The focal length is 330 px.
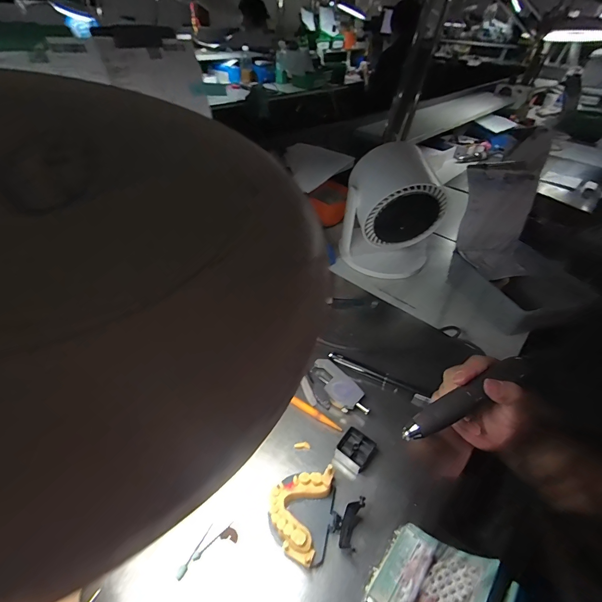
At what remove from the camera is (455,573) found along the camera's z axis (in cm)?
25.6

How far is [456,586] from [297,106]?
6.661ft

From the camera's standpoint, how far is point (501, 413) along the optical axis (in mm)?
329

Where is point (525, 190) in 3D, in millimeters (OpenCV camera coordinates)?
(399, -196, 579)

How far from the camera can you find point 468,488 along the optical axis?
0.434 metres

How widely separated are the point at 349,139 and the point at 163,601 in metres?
0.948

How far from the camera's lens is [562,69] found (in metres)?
1.739

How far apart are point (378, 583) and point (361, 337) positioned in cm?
28.7

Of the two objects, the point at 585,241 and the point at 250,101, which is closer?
the point at 585,241

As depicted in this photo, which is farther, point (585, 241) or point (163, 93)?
point (585, 241)

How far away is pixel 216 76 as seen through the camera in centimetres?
194.9

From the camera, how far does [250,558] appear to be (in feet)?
0.951

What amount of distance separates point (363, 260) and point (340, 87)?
1987 mm

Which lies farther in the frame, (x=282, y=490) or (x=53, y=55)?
(x=53, y=55)

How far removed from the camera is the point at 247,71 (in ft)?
6.555

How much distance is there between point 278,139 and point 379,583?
6.712ft

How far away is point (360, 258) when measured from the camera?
0.617 meters

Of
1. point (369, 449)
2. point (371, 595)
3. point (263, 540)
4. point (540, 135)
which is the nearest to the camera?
point (371, 595)

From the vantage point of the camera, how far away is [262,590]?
0.906 feet

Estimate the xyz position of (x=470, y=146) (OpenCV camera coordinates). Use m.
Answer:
(0.607, -0.550, 1.162)

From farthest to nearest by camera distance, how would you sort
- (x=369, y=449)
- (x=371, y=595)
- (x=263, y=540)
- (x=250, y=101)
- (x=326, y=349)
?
(x=250, y=101), (x=326, y=349), (x=369, y=449), (x=263, y=540), (x=371, y=595)

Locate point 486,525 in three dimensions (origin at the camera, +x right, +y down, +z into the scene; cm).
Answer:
(23.9, 28.9, 41.9)

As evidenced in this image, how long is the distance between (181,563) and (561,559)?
41.5 centimetres
